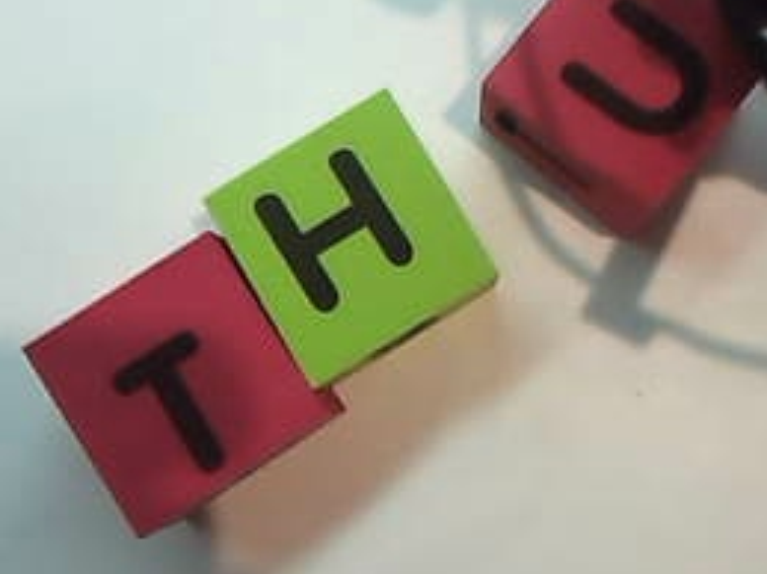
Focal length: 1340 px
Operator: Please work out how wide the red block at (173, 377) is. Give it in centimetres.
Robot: ~5.0 centimetres
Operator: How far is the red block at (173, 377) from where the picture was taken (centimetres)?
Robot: ~30.6 centimetres
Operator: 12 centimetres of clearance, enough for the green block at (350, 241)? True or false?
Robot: True
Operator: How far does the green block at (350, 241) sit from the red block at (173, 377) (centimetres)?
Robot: ~5.1 centimetres
